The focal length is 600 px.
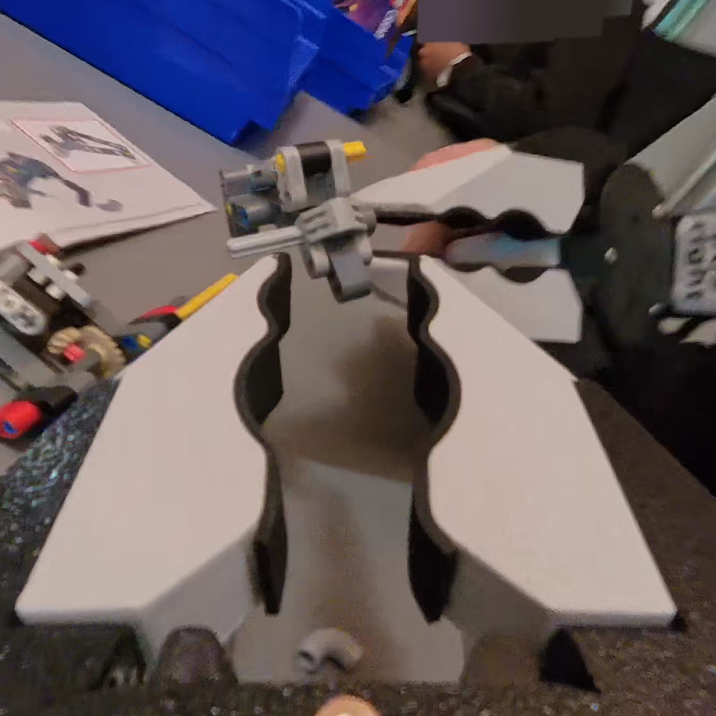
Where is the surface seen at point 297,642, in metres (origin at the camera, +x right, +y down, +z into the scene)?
(-0.018, 0.083, 0.183)

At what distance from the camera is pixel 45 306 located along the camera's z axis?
0.674ft

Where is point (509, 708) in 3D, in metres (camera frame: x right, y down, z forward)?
(0.013, 0.030, 0.054)

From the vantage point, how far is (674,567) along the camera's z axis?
0.070m

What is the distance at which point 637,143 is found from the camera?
3.600 ft

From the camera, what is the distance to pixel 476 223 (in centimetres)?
18.5

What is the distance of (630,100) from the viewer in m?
1.084

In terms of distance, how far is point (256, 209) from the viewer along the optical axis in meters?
0.147

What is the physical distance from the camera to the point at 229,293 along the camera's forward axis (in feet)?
0.381

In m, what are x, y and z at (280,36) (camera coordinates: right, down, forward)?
(-0.048, -0.199, 0.355)

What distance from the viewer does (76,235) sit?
24.6cm

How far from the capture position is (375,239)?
1.340ft
